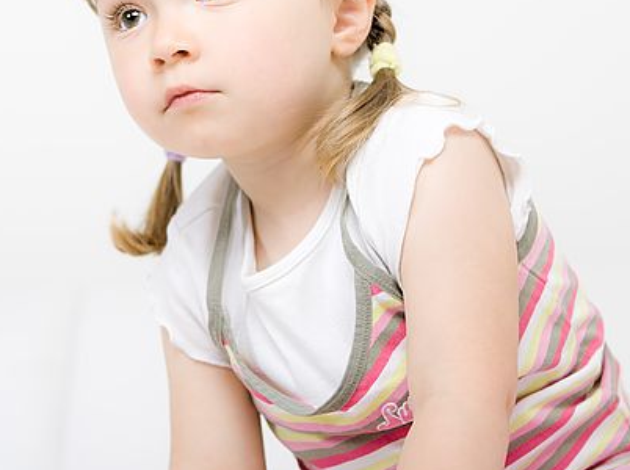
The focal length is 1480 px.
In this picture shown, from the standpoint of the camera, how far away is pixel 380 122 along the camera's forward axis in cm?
102

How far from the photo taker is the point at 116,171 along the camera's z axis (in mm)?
1880

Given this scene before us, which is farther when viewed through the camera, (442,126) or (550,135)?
(550,135)

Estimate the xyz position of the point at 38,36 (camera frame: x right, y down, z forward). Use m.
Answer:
(-0.35, -0.25, 1.89)

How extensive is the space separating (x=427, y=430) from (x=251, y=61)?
10.2 inches

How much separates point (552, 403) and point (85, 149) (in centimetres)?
99

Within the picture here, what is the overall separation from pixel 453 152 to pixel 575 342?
20cm

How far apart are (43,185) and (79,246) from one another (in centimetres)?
9

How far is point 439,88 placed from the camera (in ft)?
6.03

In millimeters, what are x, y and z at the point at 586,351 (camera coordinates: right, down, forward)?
(202, 87, 1098)

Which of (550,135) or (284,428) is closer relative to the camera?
(284,428)

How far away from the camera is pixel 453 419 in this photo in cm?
86

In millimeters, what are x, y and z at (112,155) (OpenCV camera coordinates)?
(-256, -100, 1880)

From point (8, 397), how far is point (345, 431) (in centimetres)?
62

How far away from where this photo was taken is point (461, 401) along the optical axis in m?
0.87

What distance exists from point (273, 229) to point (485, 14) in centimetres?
84

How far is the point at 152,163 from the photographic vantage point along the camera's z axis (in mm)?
1869

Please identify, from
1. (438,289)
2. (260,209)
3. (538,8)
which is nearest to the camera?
(438,289)

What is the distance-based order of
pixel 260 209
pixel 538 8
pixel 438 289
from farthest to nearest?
pixel 538 8, pixel 260 209, pixel 438 289

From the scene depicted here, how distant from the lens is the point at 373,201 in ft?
3.25

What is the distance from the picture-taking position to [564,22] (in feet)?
6.06

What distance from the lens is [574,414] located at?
105cm
